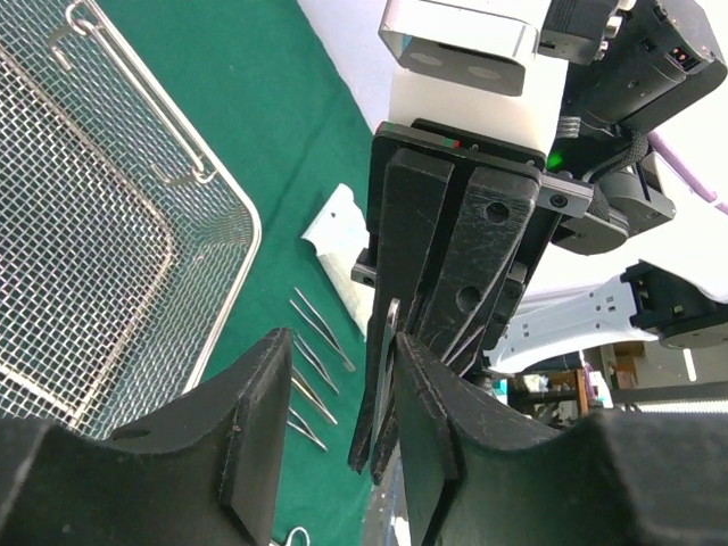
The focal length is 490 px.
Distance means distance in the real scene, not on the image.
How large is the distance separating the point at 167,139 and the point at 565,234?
0.25 meters

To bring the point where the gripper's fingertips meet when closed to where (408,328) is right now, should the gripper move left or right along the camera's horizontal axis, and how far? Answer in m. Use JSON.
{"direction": "right", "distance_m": 0.024}

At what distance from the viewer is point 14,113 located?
0.28 meters

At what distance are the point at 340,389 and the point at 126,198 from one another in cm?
31.3

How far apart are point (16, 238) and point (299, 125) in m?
0.37

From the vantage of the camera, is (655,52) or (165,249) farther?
(165,249)

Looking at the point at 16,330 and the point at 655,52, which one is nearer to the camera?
the point at 655,52

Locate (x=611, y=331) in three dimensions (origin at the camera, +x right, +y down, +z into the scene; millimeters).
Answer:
(250, 59, 504)

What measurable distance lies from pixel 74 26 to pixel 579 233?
0.984ft

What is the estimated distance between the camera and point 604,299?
512 millimetres

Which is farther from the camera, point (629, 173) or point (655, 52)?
point (629, 173)

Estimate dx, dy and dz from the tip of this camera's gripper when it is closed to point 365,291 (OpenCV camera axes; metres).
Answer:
(0.009, 0.004, 0.439)

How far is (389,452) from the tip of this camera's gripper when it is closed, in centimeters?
6.0

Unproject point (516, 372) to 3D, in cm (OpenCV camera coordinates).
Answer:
(19.9, 13.0, 64.8)

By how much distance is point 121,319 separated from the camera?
1.063 feet

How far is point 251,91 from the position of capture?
0.51 m

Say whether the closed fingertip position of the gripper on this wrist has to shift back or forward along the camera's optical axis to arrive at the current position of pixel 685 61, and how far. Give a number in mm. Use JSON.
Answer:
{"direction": "forward", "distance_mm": 39}

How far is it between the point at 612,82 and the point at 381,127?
9.8 cm

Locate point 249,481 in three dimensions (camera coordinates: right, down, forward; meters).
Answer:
(-0.019, 0.035, 0.082)

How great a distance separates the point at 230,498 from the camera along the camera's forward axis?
0.224 feet

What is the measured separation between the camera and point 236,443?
2.84 inches

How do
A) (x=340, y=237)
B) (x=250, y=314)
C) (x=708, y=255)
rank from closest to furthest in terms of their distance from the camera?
(x=708, y=255), (x=250, y=314), (x=340, y=237)

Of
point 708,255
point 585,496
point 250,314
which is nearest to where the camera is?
point 585,496

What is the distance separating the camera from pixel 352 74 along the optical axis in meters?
0.74

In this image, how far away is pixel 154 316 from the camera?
34.6cm

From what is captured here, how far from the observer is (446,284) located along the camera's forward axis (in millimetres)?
176

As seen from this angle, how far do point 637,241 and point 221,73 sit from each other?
39.0 centimetres
